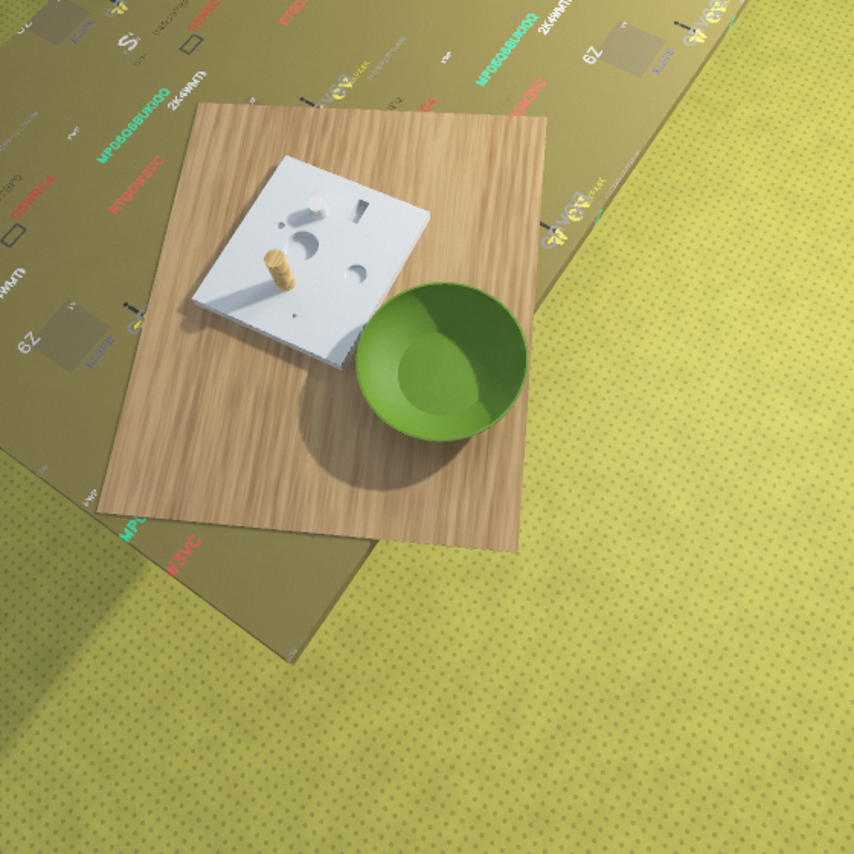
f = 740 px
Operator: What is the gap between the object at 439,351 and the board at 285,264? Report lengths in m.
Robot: 0.023 m.
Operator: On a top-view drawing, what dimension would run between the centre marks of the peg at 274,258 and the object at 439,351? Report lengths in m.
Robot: 0.189 m.
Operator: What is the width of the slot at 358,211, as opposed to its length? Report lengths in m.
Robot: 0.013 m.
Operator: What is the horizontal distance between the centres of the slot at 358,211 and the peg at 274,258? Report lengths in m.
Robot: 0.109 m.
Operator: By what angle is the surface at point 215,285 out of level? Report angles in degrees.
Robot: 0°.
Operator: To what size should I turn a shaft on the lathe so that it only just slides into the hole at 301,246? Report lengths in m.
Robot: 0.036 m.
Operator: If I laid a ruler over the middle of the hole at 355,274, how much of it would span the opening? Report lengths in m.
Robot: 0.023 m.
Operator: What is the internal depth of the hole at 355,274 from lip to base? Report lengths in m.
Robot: 0.006 m.
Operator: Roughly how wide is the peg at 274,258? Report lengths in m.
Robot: 0.020 m.
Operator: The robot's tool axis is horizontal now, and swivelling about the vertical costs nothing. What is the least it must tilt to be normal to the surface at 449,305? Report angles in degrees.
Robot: 50°.
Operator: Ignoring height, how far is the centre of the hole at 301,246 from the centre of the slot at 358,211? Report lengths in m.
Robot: 0.070 m.
